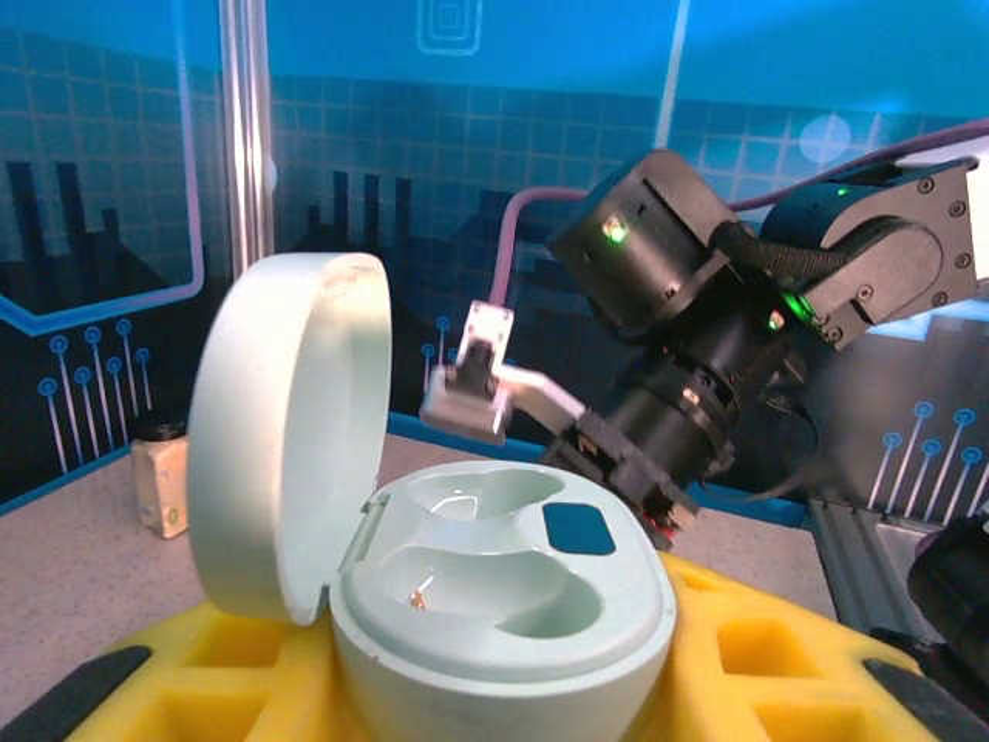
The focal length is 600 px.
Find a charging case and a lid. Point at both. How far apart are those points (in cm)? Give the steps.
Charging case: at (496, 594), depth ~ 6.6 cm
Lid: at (311, 433), depth ~ 8.2 cm
Gap across the image ~ 3.0 cm
Depth gap = 8.2 - 6.6 = 1.6 cm
Straight-line distance = sqrt(gap across the image**2 + depth gap**2) = sqrt(3.0**2 + 1.6**2) = 3.4 cm
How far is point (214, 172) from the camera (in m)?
0.733
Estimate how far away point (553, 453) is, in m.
0.242
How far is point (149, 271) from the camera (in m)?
0.673
